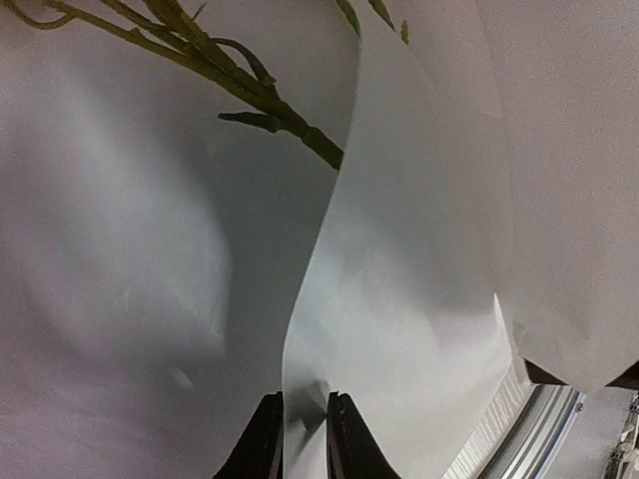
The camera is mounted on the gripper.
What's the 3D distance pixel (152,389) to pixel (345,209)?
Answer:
98mm.
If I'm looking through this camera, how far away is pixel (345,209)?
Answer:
132mm.
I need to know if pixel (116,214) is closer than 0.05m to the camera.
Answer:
No.
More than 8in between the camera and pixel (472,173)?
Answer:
No.
